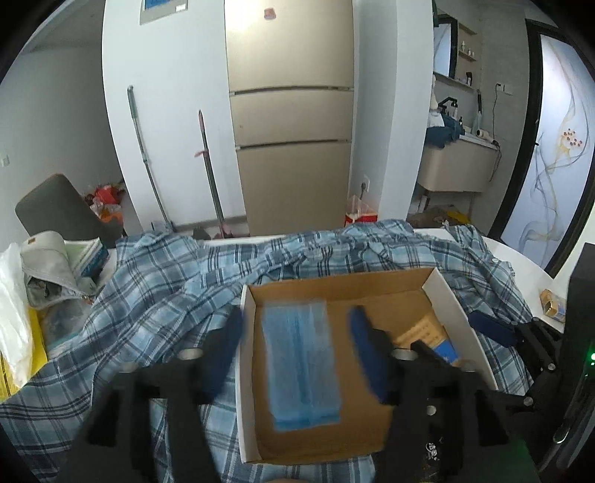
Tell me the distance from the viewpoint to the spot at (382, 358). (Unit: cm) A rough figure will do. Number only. 8
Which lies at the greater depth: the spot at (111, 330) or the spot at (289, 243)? spot at (289, 243)
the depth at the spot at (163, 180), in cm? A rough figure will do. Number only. 135
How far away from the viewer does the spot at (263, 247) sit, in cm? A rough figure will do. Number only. 35
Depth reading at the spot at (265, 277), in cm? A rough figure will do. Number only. 30
